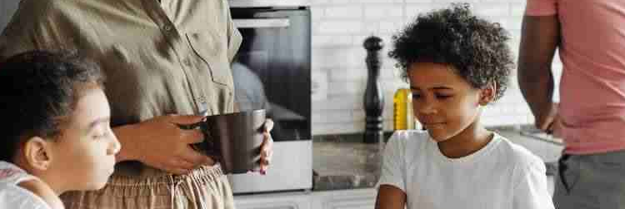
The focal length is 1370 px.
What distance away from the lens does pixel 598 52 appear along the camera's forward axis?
9.20 ft

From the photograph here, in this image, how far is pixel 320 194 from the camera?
3405 millimetres

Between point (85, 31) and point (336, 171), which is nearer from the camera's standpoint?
point (85, 31)

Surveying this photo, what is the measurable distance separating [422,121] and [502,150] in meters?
0.15

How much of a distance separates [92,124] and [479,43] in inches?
35.1

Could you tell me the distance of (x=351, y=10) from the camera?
396 cm

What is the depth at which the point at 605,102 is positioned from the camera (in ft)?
9.23

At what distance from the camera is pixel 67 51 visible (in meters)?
2.05

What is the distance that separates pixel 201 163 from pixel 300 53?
1.25m

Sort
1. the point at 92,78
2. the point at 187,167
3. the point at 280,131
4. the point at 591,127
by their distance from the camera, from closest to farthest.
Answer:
the point at 92,78 < the point at 187,167 < the point at 591,127 < the point at 280,131

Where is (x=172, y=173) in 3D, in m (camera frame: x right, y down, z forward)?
(-0.22, 0.11, 2.21)

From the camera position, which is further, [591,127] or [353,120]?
[353,120]

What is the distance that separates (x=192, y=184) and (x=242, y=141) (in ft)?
0.78

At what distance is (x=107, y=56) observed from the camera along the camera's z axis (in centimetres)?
220

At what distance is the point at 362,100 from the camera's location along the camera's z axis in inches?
158

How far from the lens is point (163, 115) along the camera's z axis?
86.6 inches

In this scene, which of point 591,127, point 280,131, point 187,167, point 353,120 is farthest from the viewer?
point 353,120

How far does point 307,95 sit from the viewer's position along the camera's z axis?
3398 millimetres

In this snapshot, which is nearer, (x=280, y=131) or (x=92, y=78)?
(x=92, y=78)

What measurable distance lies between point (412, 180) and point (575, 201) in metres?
0.58

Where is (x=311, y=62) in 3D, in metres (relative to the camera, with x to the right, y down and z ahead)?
(0.00, -0.11, 3.50)

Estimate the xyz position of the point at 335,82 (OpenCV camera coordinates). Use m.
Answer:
(0.07, -0.06, 3.97)

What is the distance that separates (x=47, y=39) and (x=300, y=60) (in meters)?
1.27
